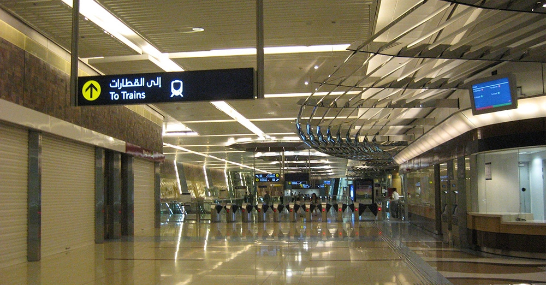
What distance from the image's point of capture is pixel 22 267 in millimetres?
8836

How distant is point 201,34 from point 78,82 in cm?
309

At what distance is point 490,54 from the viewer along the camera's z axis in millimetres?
6051

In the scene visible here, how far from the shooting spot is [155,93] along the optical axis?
259 inches

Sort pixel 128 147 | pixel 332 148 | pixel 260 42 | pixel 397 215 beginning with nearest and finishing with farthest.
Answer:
pixel 260 42, pixel 128 147, pixel 332 148, pixel 397 215

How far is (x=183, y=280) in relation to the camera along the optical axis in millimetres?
7594

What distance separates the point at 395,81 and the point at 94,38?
553 centimetres

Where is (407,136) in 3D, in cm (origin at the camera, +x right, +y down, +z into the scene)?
(417, -18, 1603)

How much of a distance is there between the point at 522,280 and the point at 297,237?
736 centimetres

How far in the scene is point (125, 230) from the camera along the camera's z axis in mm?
15086

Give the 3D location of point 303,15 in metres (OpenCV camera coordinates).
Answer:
(0.49, -2.06, 8.38)

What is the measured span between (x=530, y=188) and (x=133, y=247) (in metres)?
8.79

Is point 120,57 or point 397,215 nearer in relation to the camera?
point 120,57

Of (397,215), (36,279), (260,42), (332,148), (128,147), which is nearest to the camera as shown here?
(260,42)

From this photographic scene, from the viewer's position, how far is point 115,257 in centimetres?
1028

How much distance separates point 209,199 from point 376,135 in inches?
776

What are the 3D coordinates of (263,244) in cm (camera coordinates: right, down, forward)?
(-22, 248, 1250)

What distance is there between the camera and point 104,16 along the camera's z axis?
29.6 ft

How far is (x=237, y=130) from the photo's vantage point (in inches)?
867

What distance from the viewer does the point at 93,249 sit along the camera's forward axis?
1165 centimetres

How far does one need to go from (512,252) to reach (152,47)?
8428 mm

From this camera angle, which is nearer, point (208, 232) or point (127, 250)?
point (127, 250)

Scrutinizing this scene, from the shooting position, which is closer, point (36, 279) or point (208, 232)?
point (36, 279)
